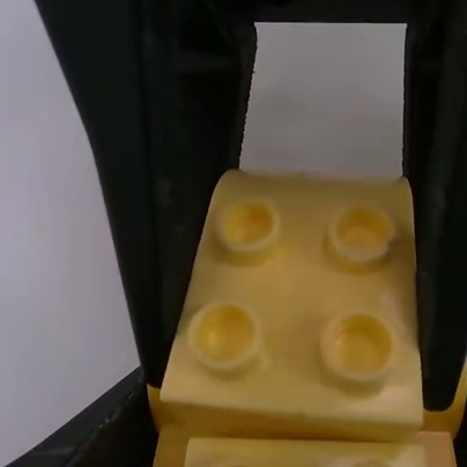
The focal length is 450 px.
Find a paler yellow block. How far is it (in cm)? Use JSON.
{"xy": [296, 346], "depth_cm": 6.2}
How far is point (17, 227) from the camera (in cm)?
13.2
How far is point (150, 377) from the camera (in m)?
0.06
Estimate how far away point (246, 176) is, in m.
0.08
